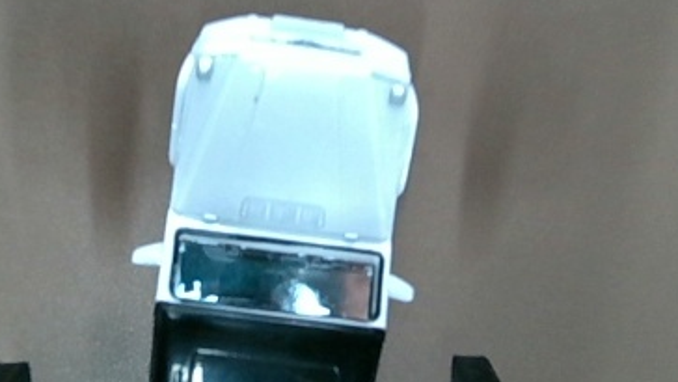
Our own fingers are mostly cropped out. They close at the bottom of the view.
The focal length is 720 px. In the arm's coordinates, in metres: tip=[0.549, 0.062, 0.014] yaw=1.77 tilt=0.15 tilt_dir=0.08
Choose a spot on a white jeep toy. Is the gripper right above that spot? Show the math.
White jeep toy: at (282, 207)
Where the gripper would land: (245, 376)
Gap right in the picture ≈ 0.010 m
Gap up in the picture ≈ 0.048 m
Picture right, in the arm's axes = (cos(yaw), sin(yaw)) = (cos(1.77), sin(1.77)) = (-0.198, 0.980)
Picture up, in the arm's axes = (-sin(yaw), cos(yaw)) = (-0.980, -0.198)
Move = gap right × picture right + gap up × picture up = 0.010 × (-0.198, 0.980) + 0.048 × (-0.980, -0.198) = (-0.049, 0.000) m
Goal = tip + move = (0.549, 0.062) + (-0.049, 0.000) = (0.500, 0.062) m
Distance to move = √((-0.049)² + 0.000²) = 0.049 m
Lined up (within 0.02 m)? 0.049 ≥ 0.02, so no
